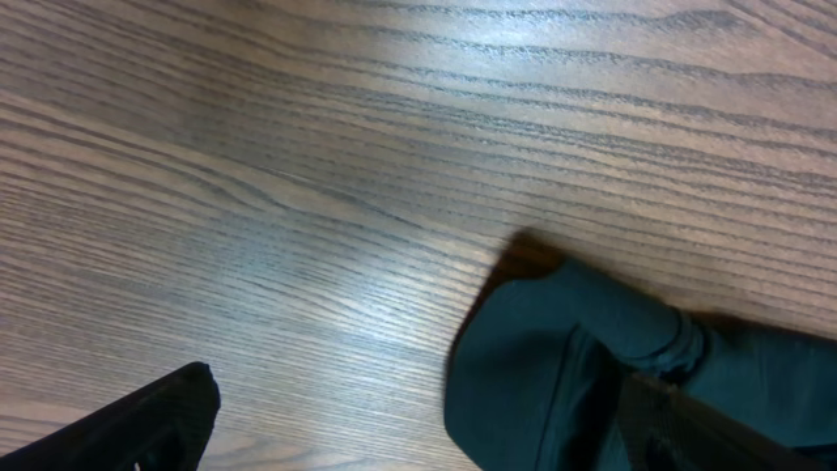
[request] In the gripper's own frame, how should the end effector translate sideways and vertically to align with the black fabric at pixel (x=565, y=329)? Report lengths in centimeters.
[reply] Right 7.6 cm / down 6.7 cm
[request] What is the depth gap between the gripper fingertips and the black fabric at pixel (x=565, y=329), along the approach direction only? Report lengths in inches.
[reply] About 4.2 in
